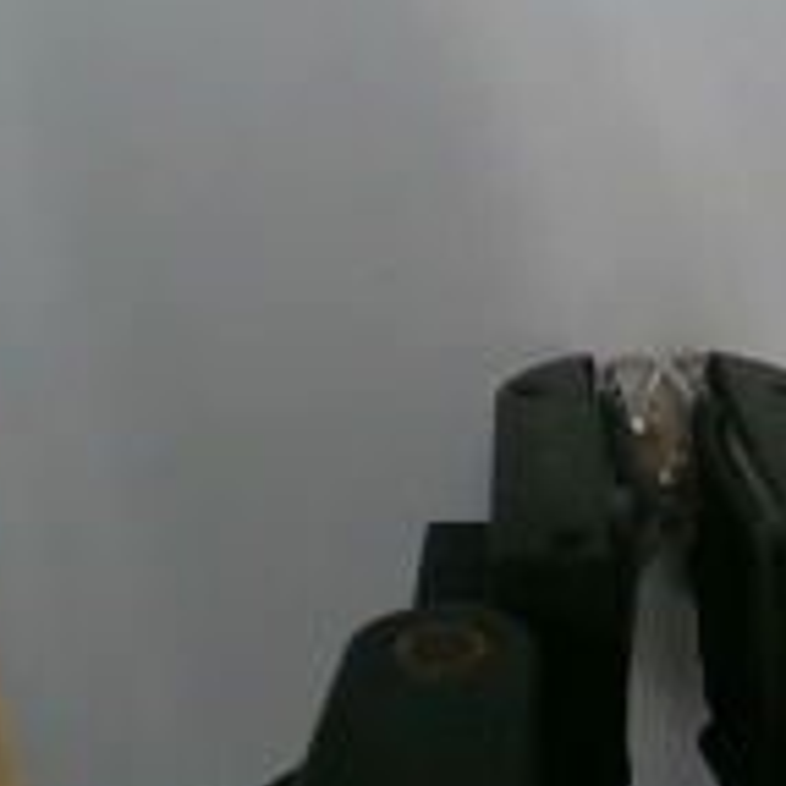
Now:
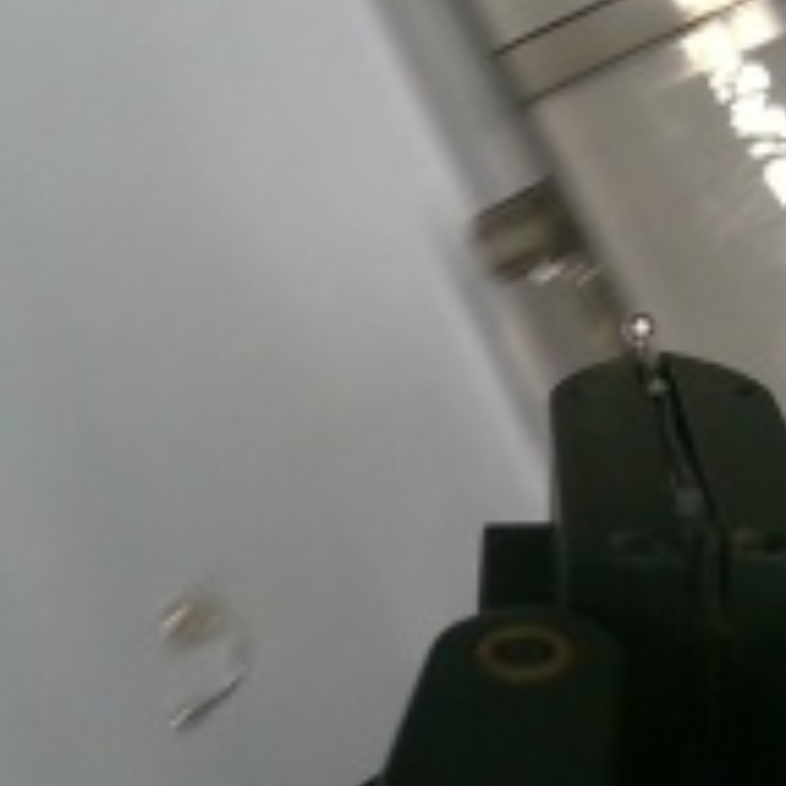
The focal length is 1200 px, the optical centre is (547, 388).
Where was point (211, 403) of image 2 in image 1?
out of view
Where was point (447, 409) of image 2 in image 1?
out of view
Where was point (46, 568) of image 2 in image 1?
[494, 201]
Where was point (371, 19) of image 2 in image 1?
out of view
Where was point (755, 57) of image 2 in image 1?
out of view
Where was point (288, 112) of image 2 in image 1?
out of view
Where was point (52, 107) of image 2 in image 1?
out of view
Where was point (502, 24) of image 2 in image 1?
out of view
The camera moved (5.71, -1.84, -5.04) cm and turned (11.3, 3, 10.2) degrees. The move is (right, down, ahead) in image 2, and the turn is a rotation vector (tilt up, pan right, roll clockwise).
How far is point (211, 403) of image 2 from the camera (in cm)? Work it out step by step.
In image 1: out of view, so can't triangulate
Depth by eye ≈ 16.8 cm
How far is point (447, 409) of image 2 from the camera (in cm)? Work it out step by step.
In image 1: out of view, so can't triangulate
Depth by eye ≈ 16.6 cm
